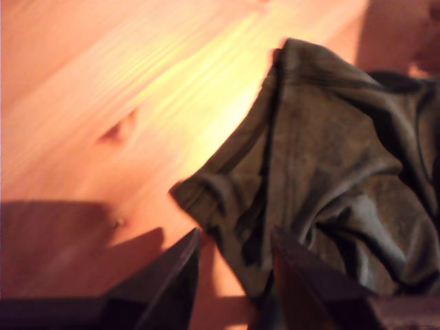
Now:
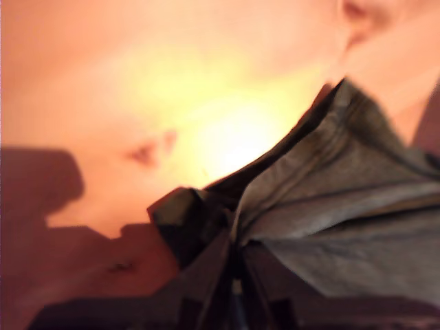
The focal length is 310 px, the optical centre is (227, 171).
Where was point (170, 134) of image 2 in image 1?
[131, 110]
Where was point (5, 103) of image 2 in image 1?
out of view
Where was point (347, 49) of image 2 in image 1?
[266, 1]
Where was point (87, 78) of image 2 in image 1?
[55, 83]
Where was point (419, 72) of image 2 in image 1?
[339, 3]
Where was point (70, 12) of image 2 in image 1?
[30, 35]
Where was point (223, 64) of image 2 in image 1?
[160, 43]
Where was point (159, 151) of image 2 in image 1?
[126, 126]
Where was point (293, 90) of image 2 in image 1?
[226, 48]
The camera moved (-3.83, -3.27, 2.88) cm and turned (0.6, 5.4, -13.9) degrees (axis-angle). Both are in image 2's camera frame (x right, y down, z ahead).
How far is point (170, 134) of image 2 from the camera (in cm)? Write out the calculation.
Match in image 1: (131, 110)
Lens distortion: small
With the camera's turn undone = (131, 110) rotated by (-0.6, -5.4, 13.9) degrees = (116, 86)
Parallax in x = 116 − 170 = -54 px
Pixels from centre = 116 − 227 = -111 px
Depth = (focal length × move right − pixels from centre × move ahead) ÷ parallax = (310 × (-3.83) − (-111) × 2.88) ÷ (-54) = (-1187.3 − (-319.68)) ÷ (-54) = -867.62 ÷ (-54) = 16.1 cm
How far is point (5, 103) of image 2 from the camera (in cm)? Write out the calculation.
Match in image 1: out of view, so can't triangulate
Depth by eye ≈ 14.6 cm
